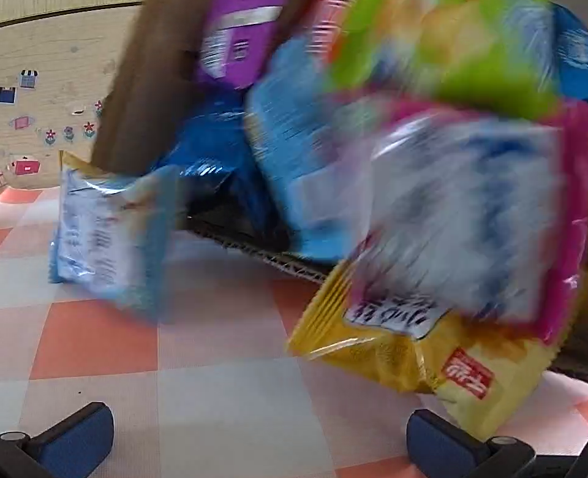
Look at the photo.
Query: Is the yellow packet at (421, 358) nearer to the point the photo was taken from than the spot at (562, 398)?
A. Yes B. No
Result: A
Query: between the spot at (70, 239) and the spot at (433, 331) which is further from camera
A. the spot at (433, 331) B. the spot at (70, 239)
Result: B
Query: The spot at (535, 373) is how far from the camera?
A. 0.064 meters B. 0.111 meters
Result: B
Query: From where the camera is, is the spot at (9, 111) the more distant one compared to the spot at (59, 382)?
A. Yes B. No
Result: A
